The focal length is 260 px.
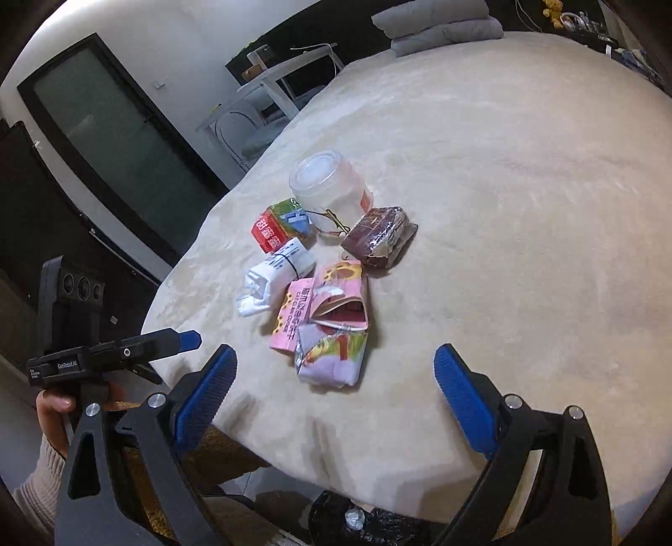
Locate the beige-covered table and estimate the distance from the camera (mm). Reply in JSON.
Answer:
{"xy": [503, 209], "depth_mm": 178}

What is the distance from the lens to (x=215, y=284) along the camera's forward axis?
33.8cm

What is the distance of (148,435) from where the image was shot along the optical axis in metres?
0.05

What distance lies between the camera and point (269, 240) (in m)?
0.25

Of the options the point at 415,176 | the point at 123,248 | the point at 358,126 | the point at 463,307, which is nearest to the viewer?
the point at 463,307

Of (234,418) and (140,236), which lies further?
(140,236)

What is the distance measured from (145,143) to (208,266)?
1.47 meters

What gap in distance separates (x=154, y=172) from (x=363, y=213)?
1599mm

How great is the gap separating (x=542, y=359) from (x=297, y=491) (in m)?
0.72

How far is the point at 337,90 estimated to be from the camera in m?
0.80

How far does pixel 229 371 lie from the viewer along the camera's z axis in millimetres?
102

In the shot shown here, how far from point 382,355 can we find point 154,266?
1.54 metres

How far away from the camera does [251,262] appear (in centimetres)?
32.2

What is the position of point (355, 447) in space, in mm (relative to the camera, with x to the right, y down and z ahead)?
(15, 115, 149)

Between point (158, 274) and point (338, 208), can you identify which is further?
point (158, 274)

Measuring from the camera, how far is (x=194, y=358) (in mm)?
274

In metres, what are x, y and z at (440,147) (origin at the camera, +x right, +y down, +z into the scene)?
(0.130, -0.158, 0.262)

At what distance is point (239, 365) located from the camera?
235 millimetres
